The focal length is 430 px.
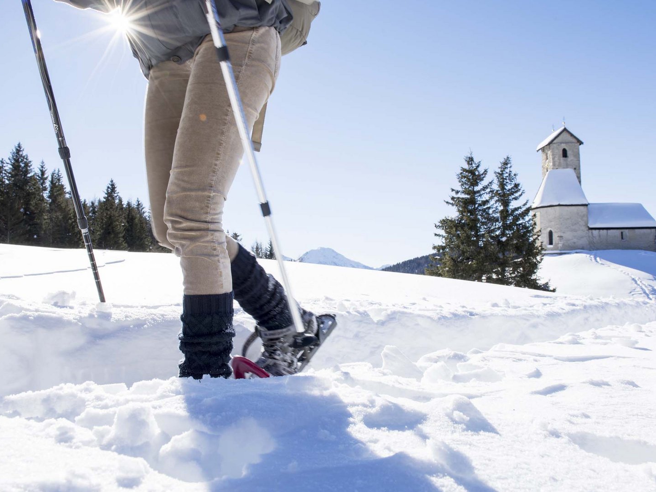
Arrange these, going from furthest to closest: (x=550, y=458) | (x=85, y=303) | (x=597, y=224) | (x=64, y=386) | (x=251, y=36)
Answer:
(x=597, y=224) → (x=85, y=303) → (x=251, y=36) → (x=64, y=386) → (x=550, y=458)

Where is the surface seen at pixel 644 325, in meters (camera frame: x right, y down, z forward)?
(3.17, 0.80, 4.43)

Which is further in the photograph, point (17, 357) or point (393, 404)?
point (17, 357)

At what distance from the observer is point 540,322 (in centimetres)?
395

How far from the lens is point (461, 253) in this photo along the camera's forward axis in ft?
82.3

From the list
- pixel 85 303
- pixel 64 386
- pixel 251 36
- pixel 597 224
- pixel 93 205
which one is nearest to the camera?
pixel 64 386

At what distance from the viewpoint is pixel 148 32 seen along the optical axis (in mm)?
1696

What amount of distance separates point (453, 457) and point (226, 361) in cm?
87

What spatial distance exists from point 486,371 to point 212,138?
4.88 feet

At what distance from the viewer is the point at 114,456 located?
2.56 ft

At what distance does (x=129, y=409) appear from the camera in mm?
938

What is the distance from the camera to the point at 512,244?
25.7 meters

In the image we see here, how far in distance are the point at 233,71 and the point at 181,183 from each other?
463mm

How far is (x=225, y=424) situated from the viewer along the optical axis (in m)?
0.93

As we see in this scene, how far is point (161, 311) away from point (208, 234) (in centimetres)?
122

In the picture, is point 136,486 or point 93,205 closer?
point 136,486

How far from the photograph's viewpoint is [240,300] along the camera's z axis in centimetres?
182

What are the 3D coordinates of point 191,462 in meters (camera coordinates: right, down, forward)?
(-0.26, 0.41, 0.82)

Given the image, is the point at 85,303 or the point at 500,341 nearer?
the point at 85,303

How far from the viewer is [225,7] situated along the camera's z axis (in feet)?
5.10

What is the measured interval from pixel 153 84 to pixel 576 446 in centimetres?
200

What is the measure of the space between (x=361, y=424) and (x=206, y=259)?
79cm

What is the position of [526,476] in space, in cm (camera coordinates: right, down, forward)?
(38, 44, 85)
